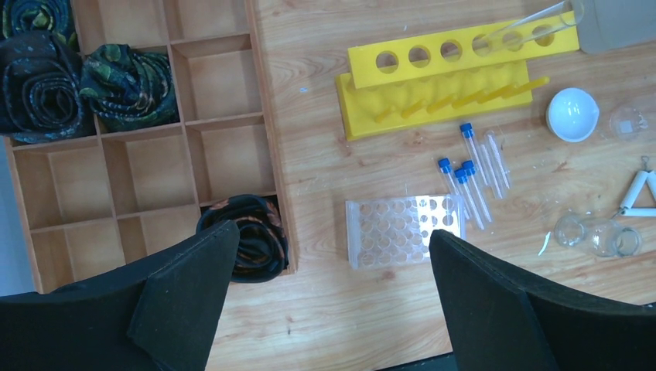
Question: Must the end effector translate rightward to align with the wooden divided tray near 114,188? Yes or no?
Answer: No.

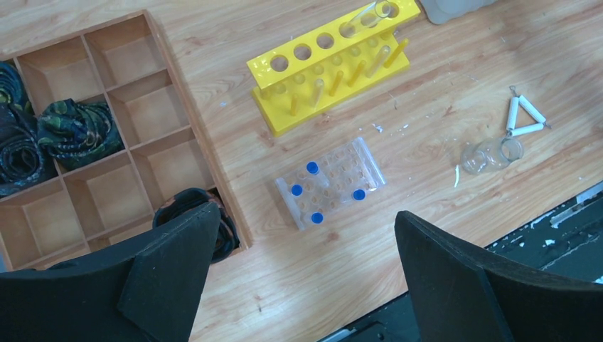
Question: Must the end effector translate rightward to align with the wooden compartment tray near 84,210? Yes or no?
Answer: No.

